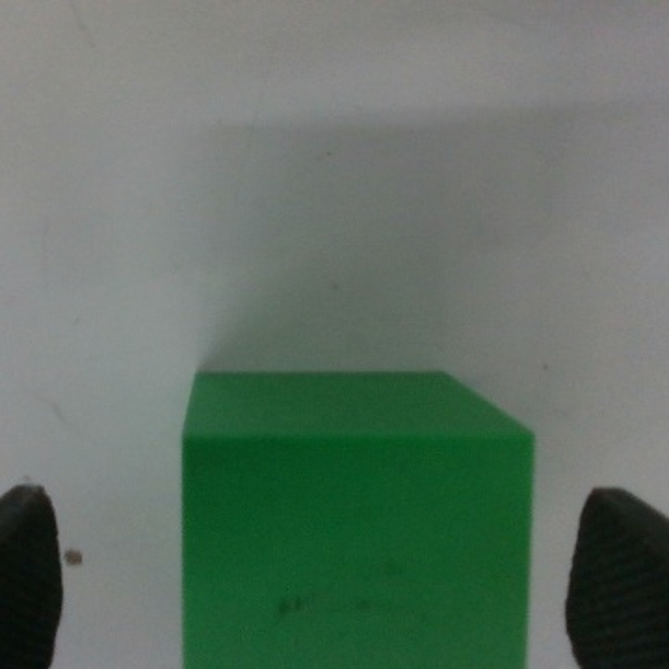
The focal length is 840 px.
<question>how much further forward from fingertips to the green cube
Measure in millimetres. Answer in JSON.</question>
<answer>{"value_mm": 6}</answer>
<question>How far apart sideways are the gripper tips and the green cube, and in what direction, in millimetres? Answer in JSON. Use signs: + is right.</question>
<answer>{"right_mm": 7}</answer>
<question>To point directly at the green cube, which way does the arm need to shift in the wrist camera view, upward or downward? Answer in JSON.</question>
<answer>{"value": "up"}</answer>
